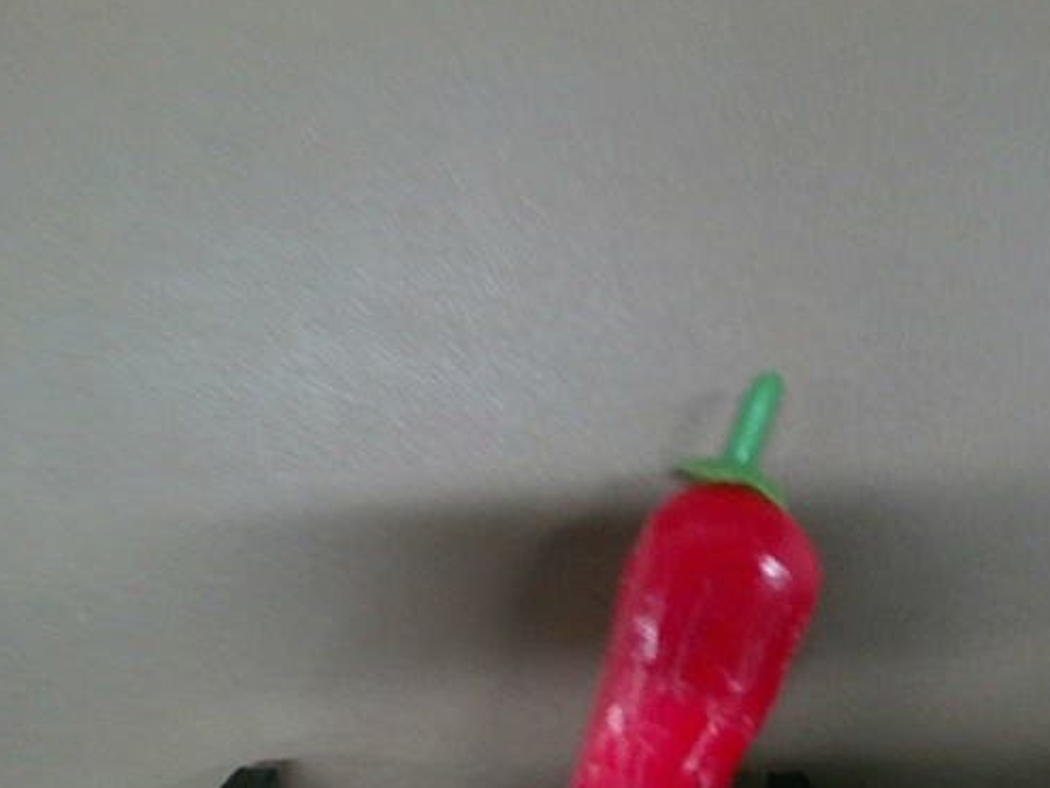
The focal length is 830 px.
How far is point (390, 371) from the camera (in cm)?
14.4
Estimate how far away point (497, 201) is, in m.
0.144
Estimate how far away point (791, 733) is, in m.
0.148
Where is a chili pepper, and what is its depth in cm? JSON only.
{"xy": [725, 573], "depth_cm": 12.5}
